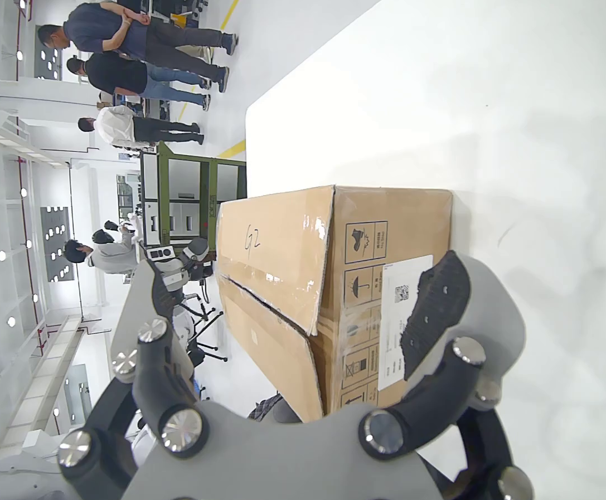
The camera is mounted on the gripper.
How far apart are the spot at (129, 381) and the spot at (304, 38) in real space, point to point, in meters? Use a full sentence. The segment joining the spot at (129, 381) and the spot at (304, 38) has a length of 2.16 m.
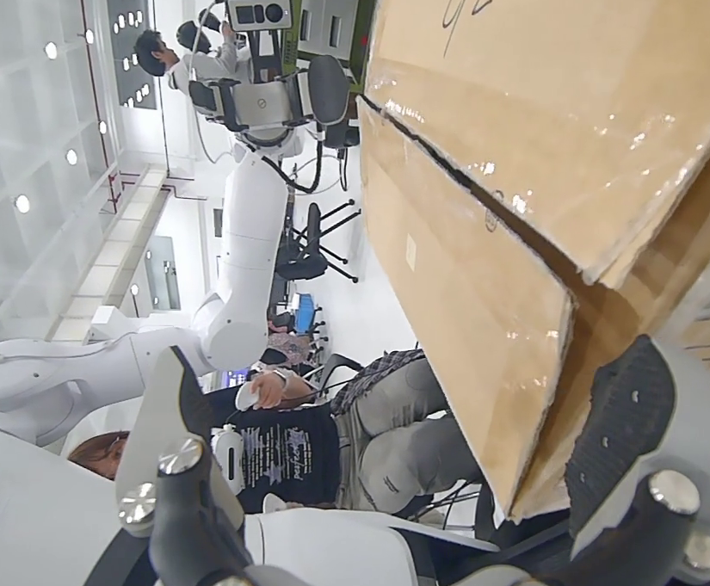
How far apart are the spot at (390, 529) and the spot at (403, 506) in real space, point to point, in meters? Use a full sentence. The segment joining the spot at (390, 529) and the spot at (403, 506) has a length of 0.56 m.
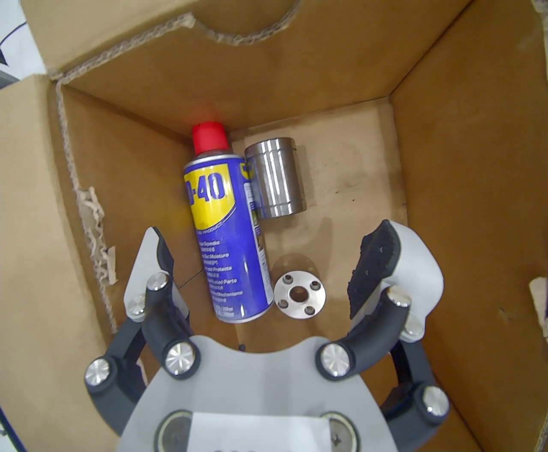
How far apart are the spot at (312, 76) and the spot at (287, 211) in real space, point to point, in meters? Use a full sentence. The segment joining the spot at (312, 76) and the spot at (287, 211) has a length of 0.11 m.
